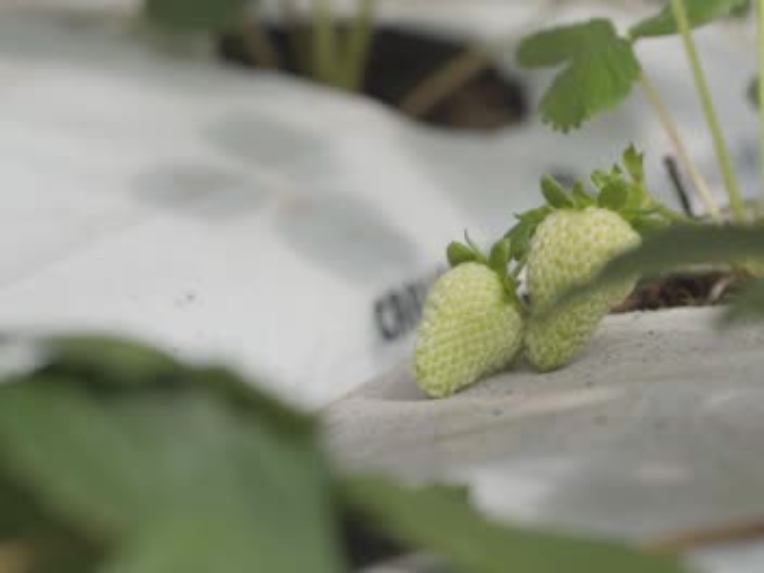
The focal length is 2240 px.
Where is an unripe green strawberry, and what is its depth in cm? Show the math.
Pixel: (567, 270)
Opposite edges: (543, 370), (595, 207)
Span in the image = sqrt((595 - 543)**2 + (370 - 207)**2) = 171 px
True span ~ 3.3 cm
Depth = focal length * true span / span in the image = 2240 * 3.3 / 171 = 43.2 cm
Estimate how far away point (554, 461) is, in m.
0.354
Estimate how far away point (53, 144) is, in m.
0.620
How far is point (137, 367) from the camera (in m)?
0.309
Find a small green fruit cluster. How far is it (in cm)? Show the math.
Pixel: (552, 272)
Opposite edges: (417, 383), (645, 189)
Span in the image = sqrt((645 - 417)**2 + (383 - 189)**2) = 299 px
True span ~ 5.9 cm
Depth = focal length * true span / span in the image = 2240 * 5.9 / 299 = 44.2 cm
